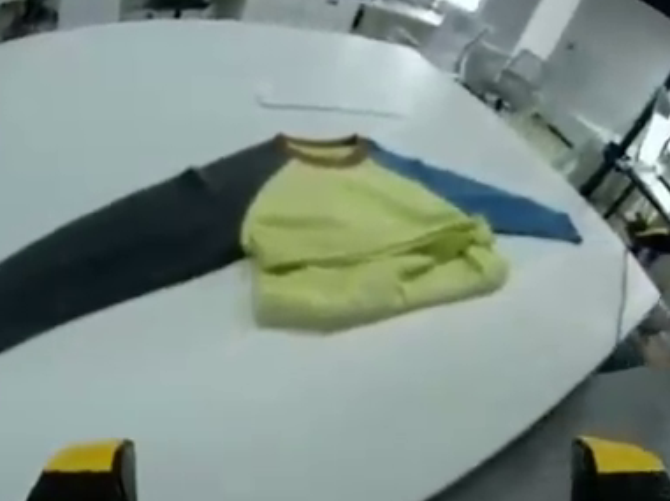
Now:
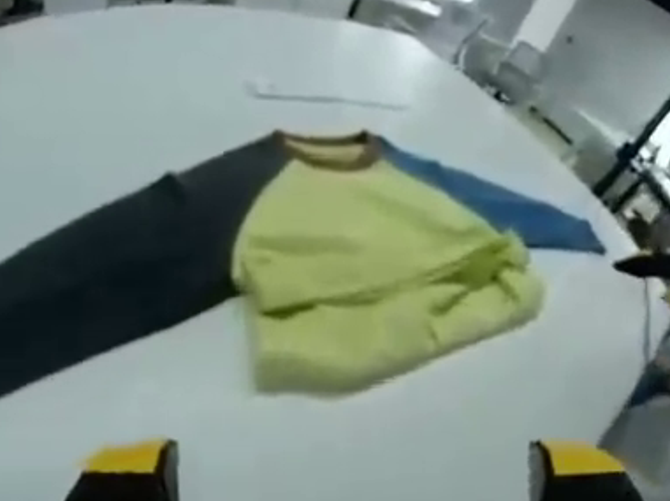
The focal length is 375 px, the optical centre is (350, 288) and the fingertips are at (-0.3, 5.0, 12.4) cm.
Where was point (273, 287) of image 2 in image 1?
[273, 251]
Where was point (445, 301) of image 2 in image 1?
[414, 269]
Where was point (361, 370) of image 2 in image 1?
[341, 314]
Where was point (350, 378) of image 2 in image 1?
[333, 319]
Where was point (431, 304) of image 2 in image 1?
[402, 270]
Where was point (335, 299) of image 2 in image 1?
[321, 262]
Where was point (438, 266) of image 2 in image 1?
[409, 240]
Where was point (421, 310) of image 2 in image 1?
[392, 274]
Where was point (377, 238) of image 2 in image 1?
[359, 218]
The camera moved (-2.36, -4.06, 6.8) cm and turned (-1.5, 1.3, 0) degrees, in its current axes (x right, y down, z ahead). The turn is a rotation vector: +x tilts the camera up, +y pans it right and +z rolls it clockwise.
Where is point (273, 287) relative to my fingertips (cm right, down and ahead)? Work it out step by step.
Match in image 1: (273, 251)
Lens distortion: small
Corrected for the turn = (273, 251) rotated by (1.5, -1.3, 0) degrees = (264, 241)
Parallax in y = 241 - 287 = -46 px
Pixels from centre = 241 - 288 = -47 px
Depth = (focal length · move down - pixels from centre · move ahead) / parallax = (375 · (-4.06) - (-47) · 6.8) / (-46) = (-1522.5 - (-319.6)) / (-46) = -1202.9 / (-46) = 26.2 cm
Right of the camera = (x - centre x) · depth / focal length = (273 - 350) · 26.2 / 375 = -5.4 cm
Down from the camera = (y - centre y) · depth / focal length = (287 - 288) · 26.2 / 375 = -0.1 cm
From the fingertips = (right, down, depth) - fingertips = (-5.4, -0.1, 26.2) - (-0.3, 5.0, 12.4) = (-5.1, -5.1, 13.8) cm
Between the fingers? no
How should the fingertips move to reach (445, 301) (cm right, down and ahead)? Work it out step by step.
Match in image 1: (414, 269)
Lens distortion: small
Corrected for the turn = (414, 269) rotated by (1.5, -1.3, 0) degrees = (405, 259)
Parallax in y = 259 - 301 = -42 px
Pixels from centre = 259 - 288 = -29 px
Depth = (focal length · move down - pixels from centre · move ahead) / parallax = (375 · (-4.06) - (-29) · 6.8) / (-42) = (-1522.5 - (-197.2)) / (-42) = -1325.3 / (-42) = 31.6 cm
Right of the camera ≈ 8.3 cm
Down from the camera ≈ 1.1 cm
From the fingertips = (right, down, depth) - fingertips = (8.3, 1.1, 31.6) - (-0.3, 5.0, 12.4) = (8.6, -3.9, 19.2) cm
Between the fingers? no
